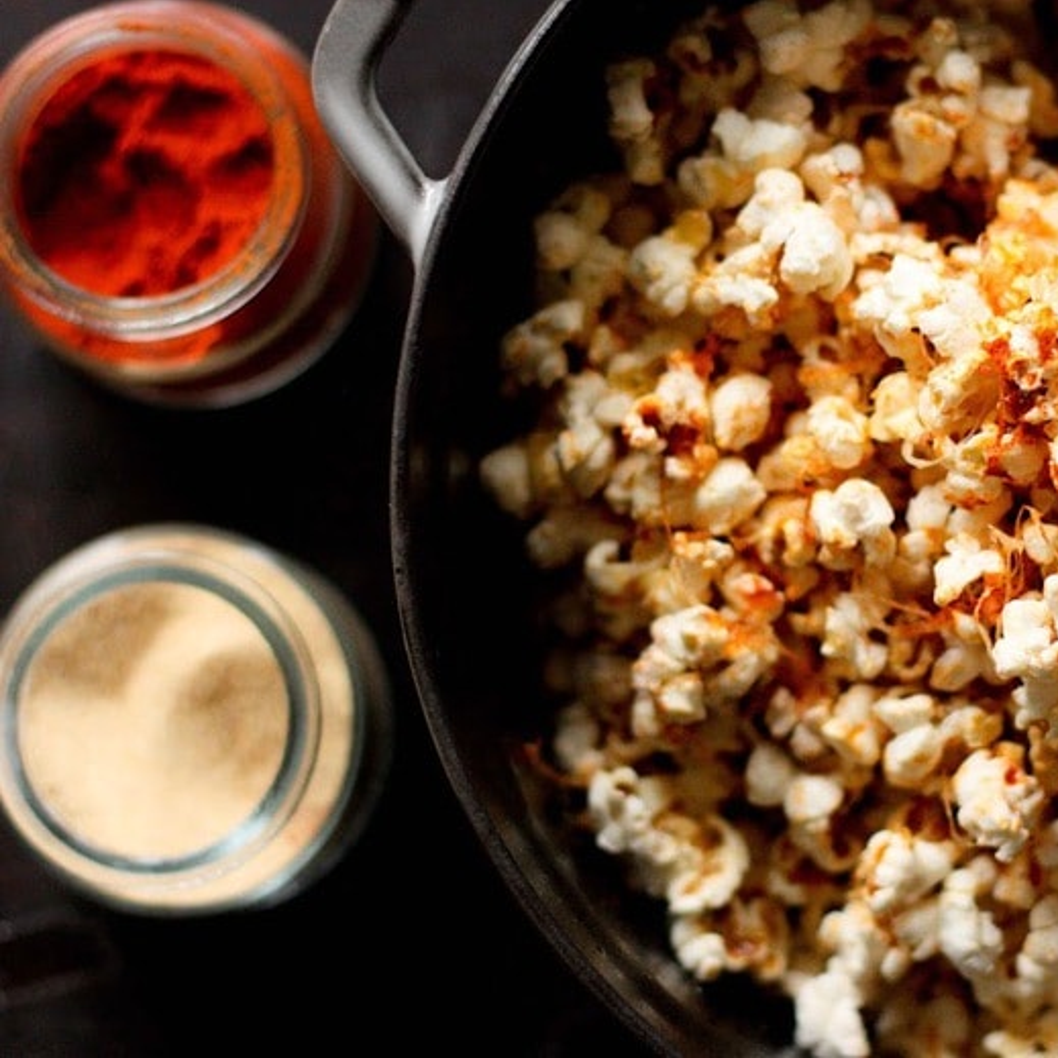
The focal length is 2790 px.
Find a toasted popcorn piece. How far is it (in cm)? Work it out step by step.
Position in the image: (995, 800)
Endpoints: (987, 749), (1008, 859)
Span in the image = √((1008 − 987)² + (859 − 749)²) = 112 px
True span ≈ 2.0 cm
Depth = focal length × true span ÷ span in the image = 2790 × 2.0 ÷ 112 = 49.8 cm
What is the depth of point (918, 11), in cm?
53.1
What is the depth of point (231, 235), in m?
0.564
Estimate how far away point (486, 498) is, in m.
0.532
